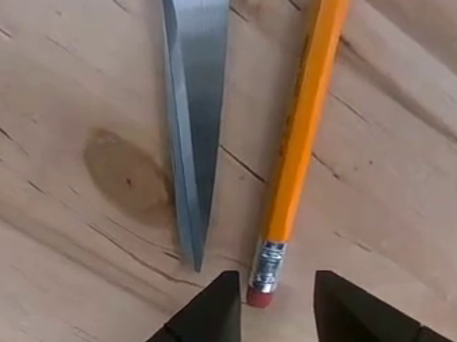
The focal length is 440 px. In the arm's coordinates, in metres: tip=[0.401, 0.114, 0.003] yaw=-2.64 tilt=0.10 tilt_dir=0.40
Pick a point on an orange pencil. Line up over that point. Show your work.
Orange pencil: at (304, 129)
Where the gripper would land: (285, 278)
Offset right in the image ≈ 0.003 m
Offset up in the image ≈ 0.038 m
Image right, in the arm's axes = (cos(yaw), sin(yaw)) = (cos(-2.64), sin(-2.64)) = (-0.877, -0.481)
Image up, in the arm's axes = (-sin(yaw), cos(yaw)) = (0.481, -0.877)
Move = offset right × image right + offset up × image up = 0.003 × (-0.877, -0.481) + 0.038 × (0.481, -0.877) = (0.016, -0.035) m
New position = tip + move = (0.401, 0.114) + (0.016, -0.035) = (0.417, 0.079) m
Distance to move = √(0.016² + (-0.035)²) = 0.038 m
Already lined up (within 0.02 m)? 0.038 ≥ 0.02, so no
